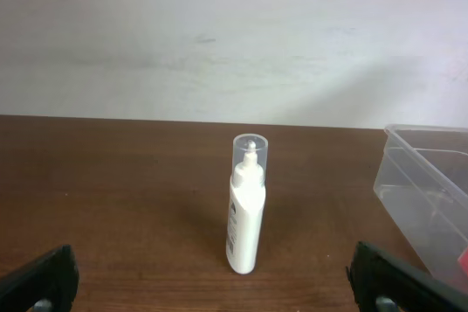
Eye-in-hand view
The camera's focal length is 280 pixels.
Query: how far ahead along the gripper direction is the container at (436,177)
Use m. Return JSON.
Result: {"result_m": 0.176}
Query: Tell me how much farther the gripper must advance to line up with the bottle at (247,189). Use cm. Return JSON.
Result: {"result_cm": 13.8}
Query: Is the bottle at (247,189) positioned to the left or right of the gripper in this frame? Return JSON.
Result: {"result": "right"}
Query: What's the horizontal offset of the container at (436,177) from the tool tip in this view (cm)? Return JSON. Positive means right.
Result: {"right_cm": 22.2}
